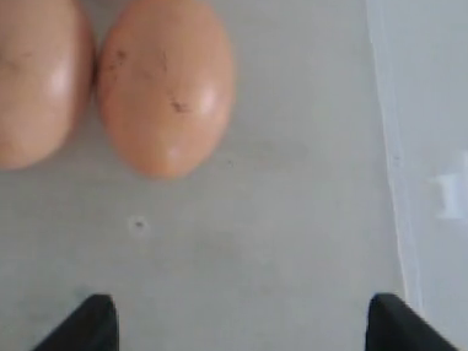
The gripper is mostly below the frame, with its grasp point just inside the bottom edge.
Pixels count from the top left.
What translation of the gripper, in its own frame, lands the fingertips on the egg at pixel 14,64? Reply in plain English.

The fingertips need to go 2.5 in left, 1.7 in up and 2.6 in forward.

